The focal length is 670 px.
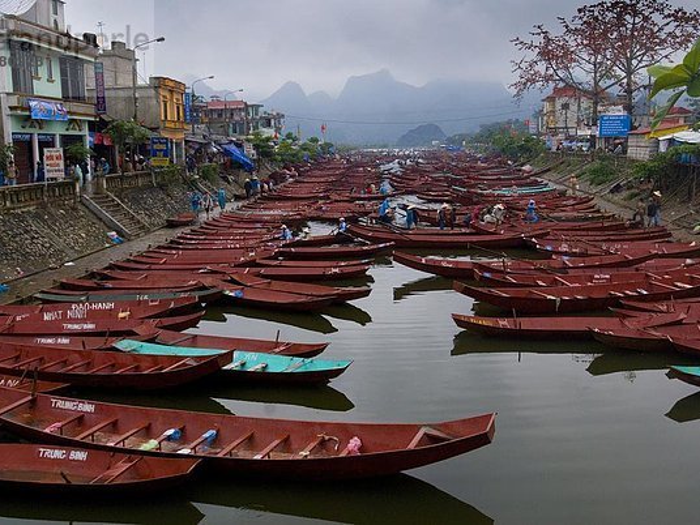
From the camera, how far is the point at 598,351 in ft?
49.1

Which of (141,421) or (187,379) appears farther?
(187,379)

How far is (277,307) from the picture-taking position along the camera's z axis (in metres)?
18.4

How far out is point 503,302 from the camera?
17.0 meters

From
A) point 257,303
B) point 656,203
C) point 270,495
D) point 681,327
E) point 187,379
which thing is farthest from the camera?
point 656,203

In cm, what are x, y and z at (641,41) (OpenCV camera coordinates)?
(1829, -1387, 4204)

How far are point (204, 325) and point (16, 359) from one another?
5547mm

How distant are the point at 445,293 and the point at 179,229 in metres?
16.1

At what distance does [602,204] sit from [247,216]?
821 inches

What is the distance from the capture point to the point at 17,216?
2257 centimetres

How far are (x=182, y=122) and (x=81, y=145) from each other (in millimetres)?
15938

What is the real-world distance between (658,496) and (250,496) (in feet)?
18.3

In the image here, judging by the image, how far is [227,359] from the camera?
1203 centimetres

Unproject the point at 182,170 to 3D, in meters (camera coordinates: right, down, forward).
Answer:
(-10.45, -5.73, 41.73)

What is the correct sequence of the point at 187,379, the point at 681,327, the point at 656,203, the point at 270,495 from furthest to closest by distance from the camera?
the point at 656,203 > the point at 681,327 > the point at 187,379 > the point at 270,495

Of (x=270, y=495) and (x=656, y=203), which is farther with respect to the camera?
(x=656, y=203)

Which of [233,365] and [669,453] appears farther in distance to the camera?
[233,365]

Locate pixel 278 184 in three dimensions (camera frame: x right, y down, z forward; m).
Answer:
(-6.37, -6.96, 59.99)

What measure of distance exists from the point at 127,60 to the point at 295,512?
41.4 metres

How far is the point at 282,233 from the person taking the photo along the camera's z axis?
28.9 metres

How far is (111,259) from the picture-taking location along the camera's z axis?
79.1 ft

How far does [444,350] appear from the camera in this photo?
1541 cm

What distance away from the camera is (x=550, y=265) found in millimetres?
21466
